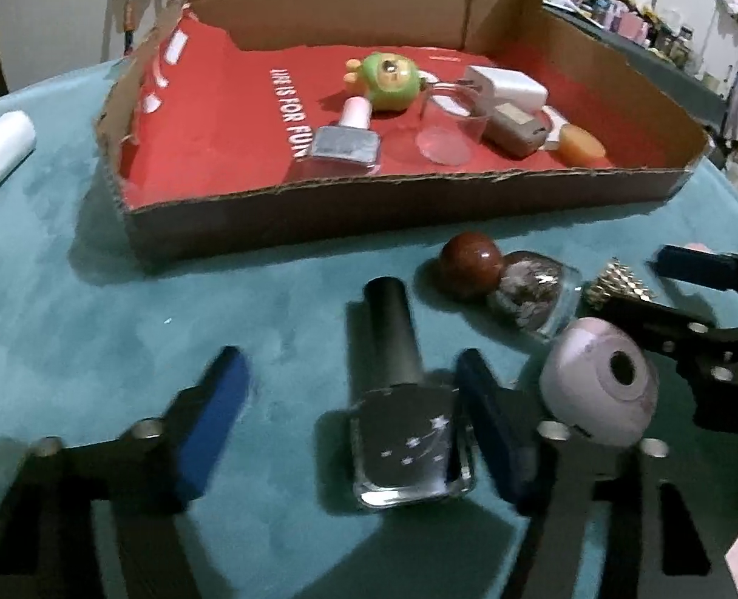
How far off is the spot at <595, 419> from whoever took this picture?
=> 10.7 cm, roughly.
